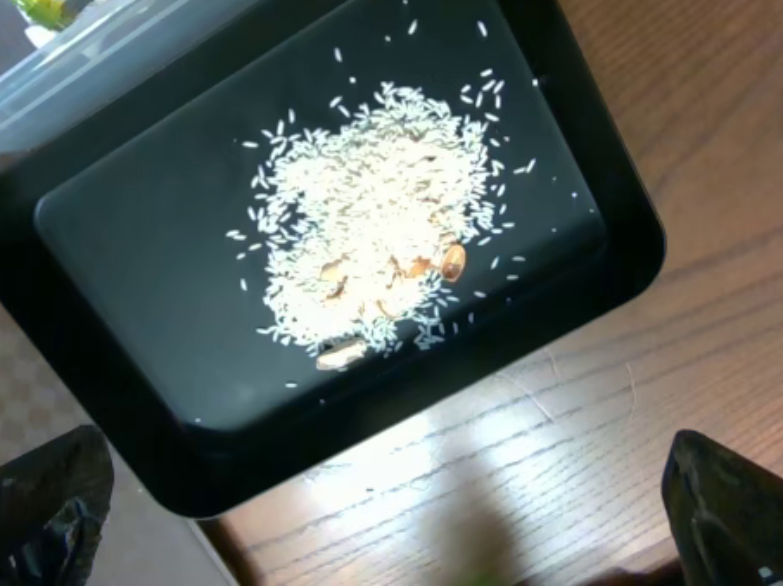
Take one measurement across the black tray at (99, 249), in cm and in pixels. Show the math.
Actual span ≈ 27.1 cm
Edges: (48, 357), (587, 72)
Span in the image = √((587 − 48)² + (357 − 72)²) = 610 px
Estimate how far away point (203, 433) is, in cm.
30.9
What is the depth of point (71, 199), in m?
0.275
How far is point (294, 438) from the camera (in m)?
0.300
